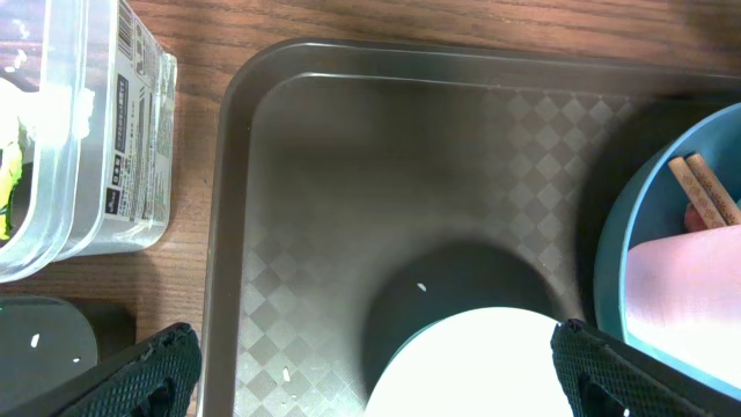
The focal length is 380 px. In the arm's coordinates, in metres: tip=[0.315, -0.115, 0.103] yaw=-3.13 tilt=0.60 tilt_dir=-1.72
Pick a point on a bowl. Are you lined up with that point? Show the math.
Bowl: pixel (662, 214)
Spot straight below the gripper: (348, 298)
Error right in the image ≈ 0.184 m
Error up in the image ≈ 0.049 m
Image right, in the arm's axes = (cos(yaw), sin(yaw)) = (cos(-3.13), sin(-3.13)) = (-1.000, -0.012)
Image up, in the arm's axes = (-sin(yaw), cos(yaw)) = (0.012, -1.000)
Move = error right * image right + error up * image up = 0.184 * (-1.000, -0.012) + 0.049 * (0.012, -1.000) = (-0.183, -0.051) m
New position = tip + move = (0.315, -0.115) + (-0.183, -0.051) = (0.132, -0.166) m
Length of the move = sqrt((-0.183)^2 + (-0.051)^2) = 0.190 m
Lined up (within 0.02 m)? 0.190 >= 0.02, so no
